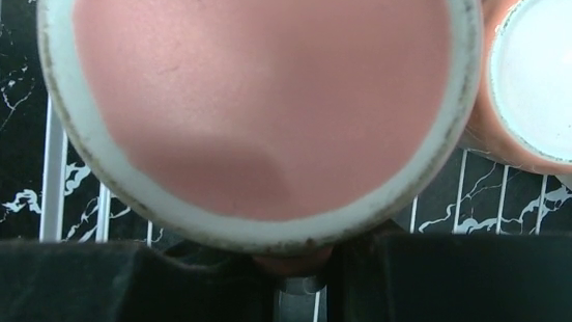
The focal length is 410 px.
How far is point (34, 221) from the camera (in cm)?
28.3
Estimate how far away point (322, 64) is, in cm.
5.7
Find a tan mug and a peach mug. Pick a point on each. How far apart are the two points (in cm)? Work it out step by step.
Tan mug: at (570, 103), depth ≈ 15.1 cm
Peach mug: at (261, 60), depth ≈ 5.7 cm
Difference in the image plane ≈ 9.9 cm
Depth difference = 15.1 − 5.7 = 9.4 cm
Total distance = √(difference in the image plane² + depth difference²) = √(9.9² + 9.4²) = 13.7 cm
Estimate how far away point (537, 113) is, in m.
0.15
